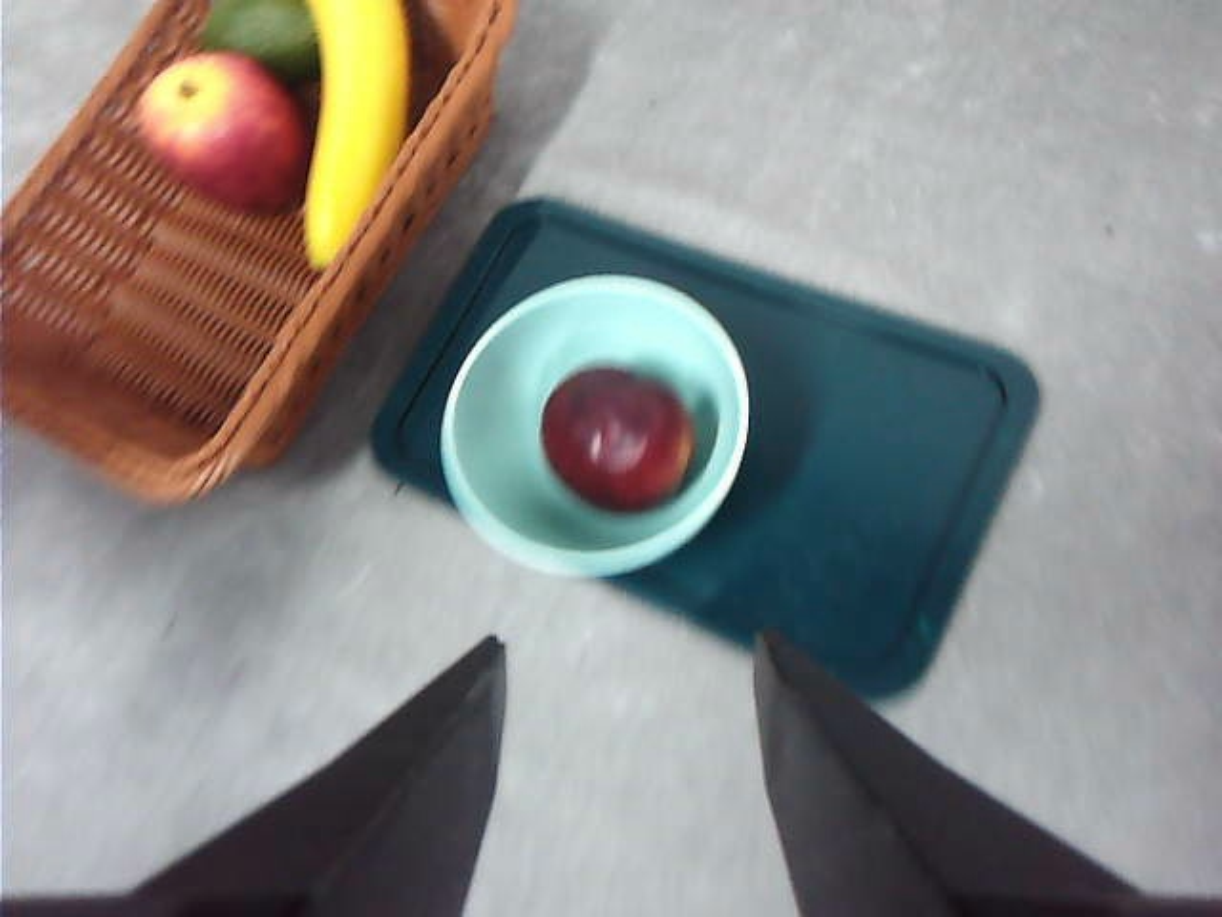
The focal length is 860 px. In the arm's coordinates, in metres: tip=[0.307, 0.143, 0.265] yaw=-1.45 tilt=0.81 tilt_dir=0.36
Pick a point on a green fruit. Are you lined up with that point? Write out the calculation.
Green fruit: at (268, 29)
Where the gripper would land if lowered vertically: (767, 768)
Gap right in the picture ≈ -0.216 m
Gap up in the picture ≈ 0.334 m
Picture right, in the arm's axes = (cos(yaw), sin(yaw)) = (cos(-1.45), sin(-1.45)) = (0.121, -0.993)
Picture up, in the arm's axes = (-sin(yaw), cos(yaw)) = (0.993, 0.121)
Move = gap right × picture right + gap up × picture up = -0.216 × (0.121, -0.993) + 0.334 × (0.993, 0.121) = (0.306, 0.255) m
New position = tip + move = (0.307, 0.143) + (0.306, 0.255) = (0.613, 0.398) m
Length of the move = √(0.306² + 0.255²) = 0.398 m
Lined up (within 0.02 m)? 0.398 ≥ 0.02, so no
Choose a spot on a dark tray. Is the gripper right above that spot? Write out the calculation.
Dark tray: at (898, 495)
Where the gripper would land if lowered vertically: (767, 768)
Gap right in the picture ≈ 0.059 m
Gap up in the picture ≈ 0.106 m
Picture right, in the arm's axes = (cos(yaw), sin(yaw)) = (cos(-1.45), sin(-1.45)) = (0.121, -0.993)
Picture up, in the arm's axes = (-sin(yaw), cos(yaw)) = (0.993, 0.121)
Move = gap right × picture right + gap up × picture up = 0.059 × (0.121, -0.993) + 0.106 × (0.993, 0.121) = (0.112, -0.046) m
New position = tip + move = (0.307, 0.143) + (0.112, -0.046) = (0.419, 0.097) m
Length of the move = √(0.112² + (-0.046)²) = 0.121 m
Lined up (within 0.02 m)? 0.121 ≥ 0.02, so no
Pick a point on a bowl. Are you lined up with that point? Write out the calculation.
Bowl: at (499, 447)
Where the gripper would land if lowered vertically: (767, 768)
Gap right in the picture ≈ -0.102 m
Gap up in the picture ≈ 0.125 m
Picture right, in the arm's axes = (cos(yaw), sin(yaw)) = (cos(-1.45), sin(-1.45)) = (0.121, -0.993)
Picture up, in the arm's axes = (-sin(yaw), cos(yaw)) = (0.993, 0.121)
Move = gap right × picture right + gap up × picture up = -0.102 × (0.121, -0.993) + 0.125 × (0.993, 0.121) = (0.112, 0.116) m
New position = tip + move = (0.307, 0.143) + (0.112, 0.116) = (0.419, 0.259) m
Length of the move = √(0.112² + 0.116²) = 0.161 m
Lined up (within 0.02 m)? 0.161 ≥ 0.02, so no
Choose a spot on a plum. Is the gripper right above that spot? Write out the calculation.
Plum: at (617, 436)
Where the gripper would land if lowered vertically: (767, 768)
Gap right in the picture ≈ -0.045 m
Gap up in the picture ≈ 0.114 m
Picture right, in the arm's axes = (cos(yaw), sin(yaw)) = (cos(-1.45), sin(-1.45)) = (0.121, -0.993)
Picture up, in the arm's axes = (-sin(yaw), cos(yaw)) = (0.993, 0.121)
Move = gap right × picture right + gap up × picture up = -0.045 × (0.121, -0.993) + 0.114 × (0.993, 0.121) = (0.108, 0.058) m
New position = tip + move = (0.307, 0.143) + (0.108, 0.058) = (0.415, 0.201) m
Length of the move = √(0.108² + 0.058²) = 0.123 m
Lined up (within 0.02 m)? 0.123 ≥ 0.02, so no
